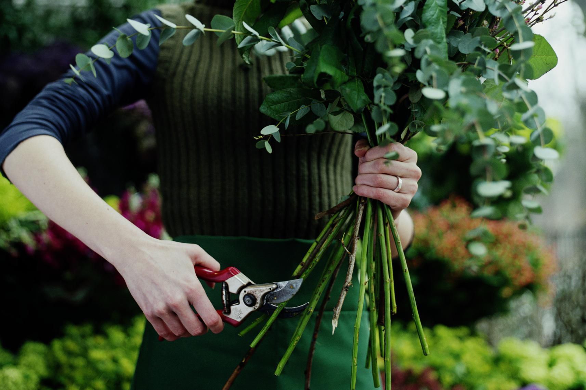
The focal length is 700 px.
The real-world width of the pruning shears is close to 5.4 cm.
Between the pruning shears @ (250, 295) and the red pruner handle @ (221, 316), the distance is 4.4 cm.
